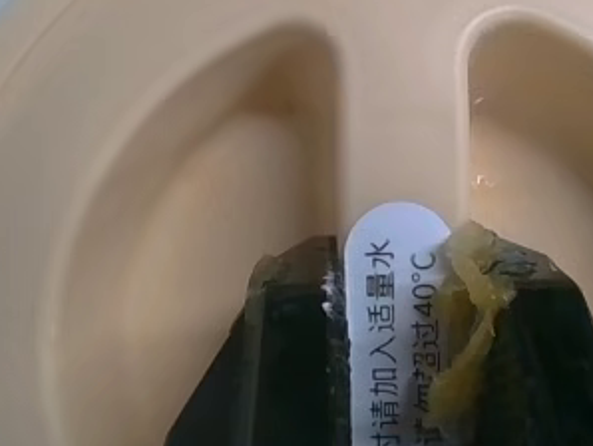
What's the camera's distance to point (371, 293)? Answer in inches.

3.5 inches

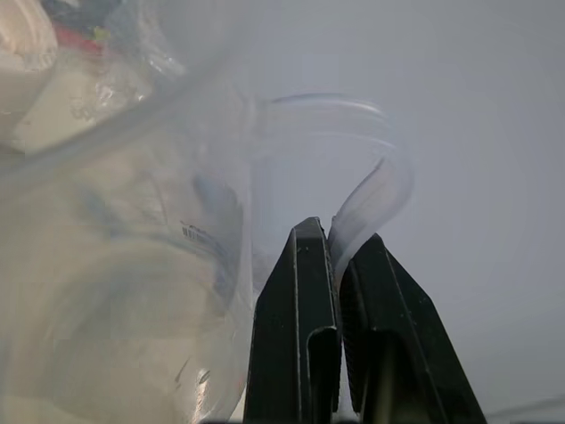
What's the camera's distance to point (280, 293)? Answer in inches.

2.6 inches

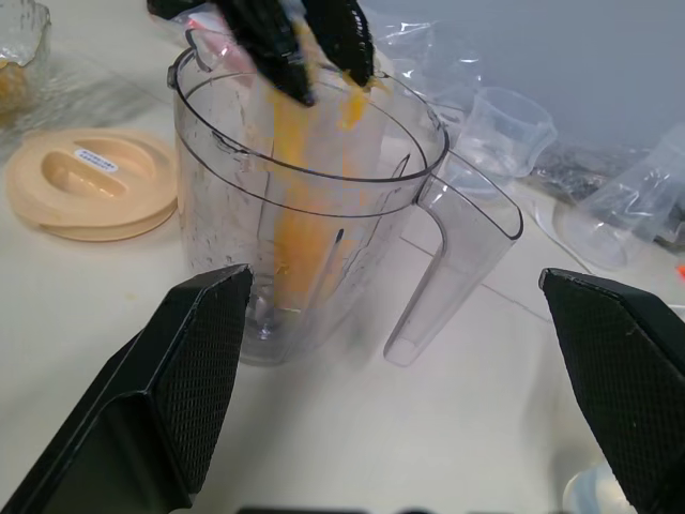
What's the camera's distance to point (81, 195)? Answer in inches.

13.3 inches

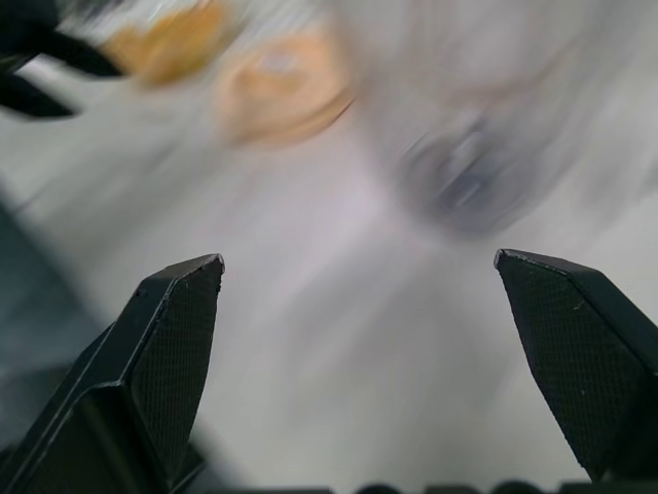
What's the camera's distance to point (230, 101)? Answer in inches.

14.4 inches

